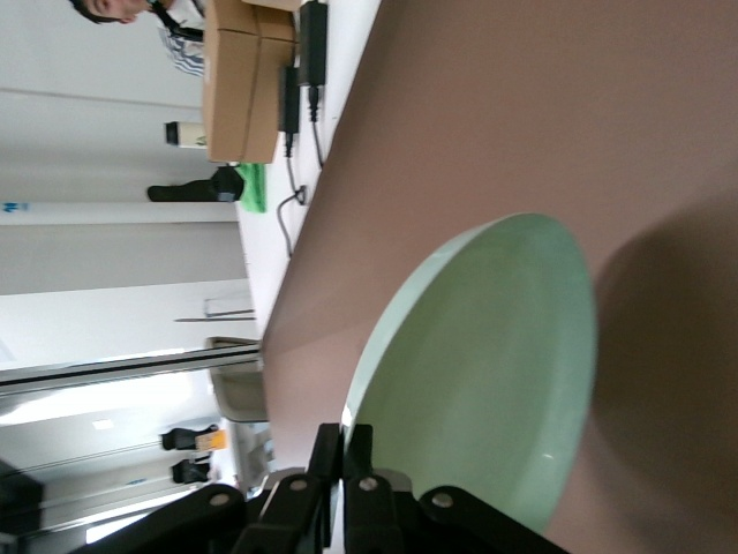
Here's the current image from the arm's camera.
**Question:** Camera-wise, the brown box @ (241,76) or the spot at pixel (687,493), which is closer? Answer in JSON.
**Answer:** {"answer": "spot at pixel (687,493)"}

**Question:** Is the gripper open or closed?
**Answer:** Closed, or nearly so

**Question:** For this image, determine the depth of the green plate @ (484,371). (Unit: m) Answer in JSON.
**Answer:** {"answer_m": 0.200}

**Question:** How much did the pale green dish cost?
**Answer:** The photo can't show what the dish cost.

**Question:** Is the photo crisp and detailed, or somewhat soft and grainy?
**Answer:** Somewhat soft and grainy

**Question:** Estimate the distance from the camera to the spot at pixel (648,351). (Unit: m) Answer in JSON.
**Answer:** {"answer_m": 0.225}

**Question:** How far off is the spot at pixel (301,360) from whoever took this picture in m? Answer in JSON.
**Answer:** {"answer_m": 0.833}

